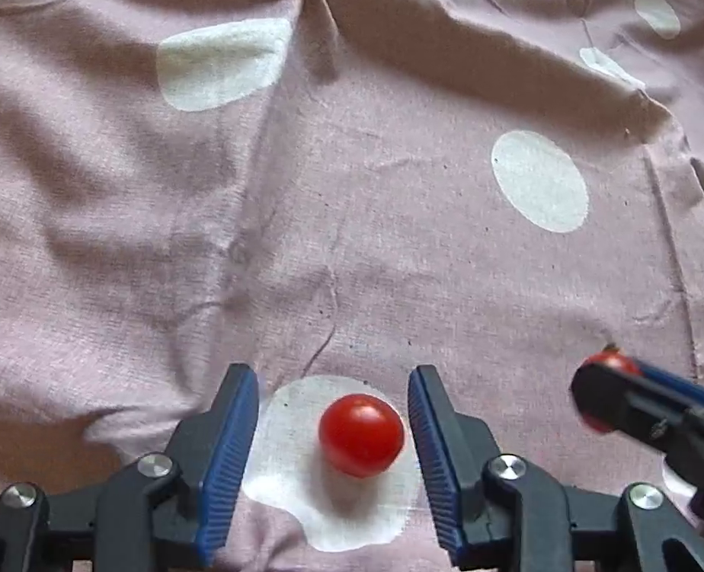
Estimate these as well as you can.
Query: Estimate the distance from the camera to pixel (580, 449).
Result: 0.183 metres
Query: From where the camera is, is pixel (131, 7) the more distant one compared to pixel (659, 498)? Yes or no?
Result: yes
Query: Quick check: how far is pixel (659, 498) from pixel (179, 228)?
Result: 0.154 metres
